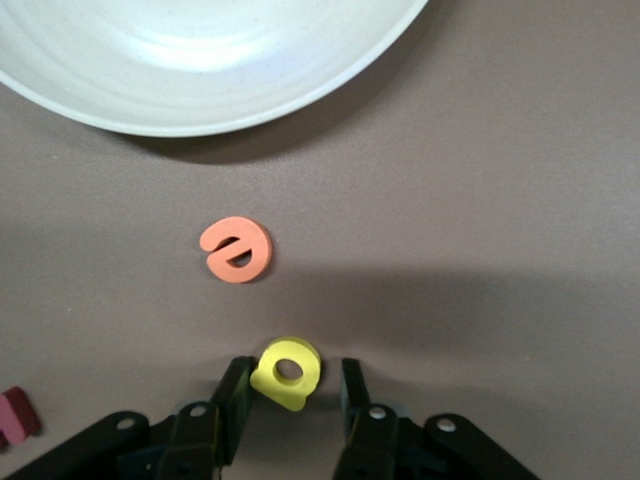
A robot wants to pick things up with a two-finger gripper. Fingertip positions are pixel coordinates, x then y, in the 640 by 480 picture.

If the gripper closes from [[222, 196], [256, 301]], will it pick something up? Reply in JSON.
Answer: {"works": true}

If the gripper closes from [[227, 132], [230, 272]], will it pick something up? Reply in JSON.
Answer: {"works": false, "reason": "finger_hits_object"}

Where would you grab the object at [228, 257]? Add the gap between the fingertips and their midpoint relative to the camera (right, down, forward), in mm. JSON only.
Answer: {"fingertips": [[225, 192], [253, 305]], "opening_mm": 46, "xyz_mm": [-33, 3, 153]}

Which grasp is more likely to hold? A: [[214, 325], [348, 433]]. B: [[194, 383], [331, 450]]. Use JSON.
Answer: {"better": "A", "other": "misses"}

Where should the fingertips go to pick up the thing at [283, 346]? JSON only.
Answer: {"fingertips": [[237, 340], [339, 396]]}

